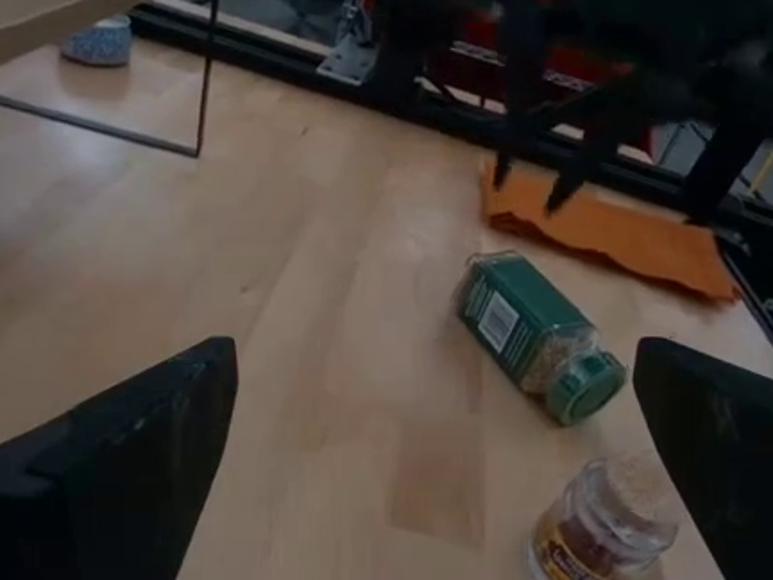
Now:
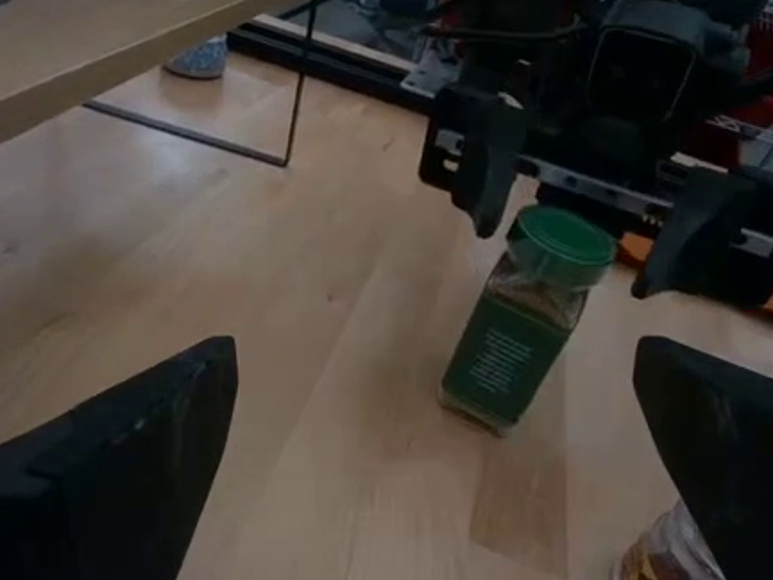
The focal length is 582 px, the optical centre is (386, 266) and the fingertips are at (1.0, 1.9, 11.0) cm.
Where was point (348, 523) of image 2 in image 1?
[267, 513]
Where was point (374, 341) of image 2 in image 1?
[290, 330]
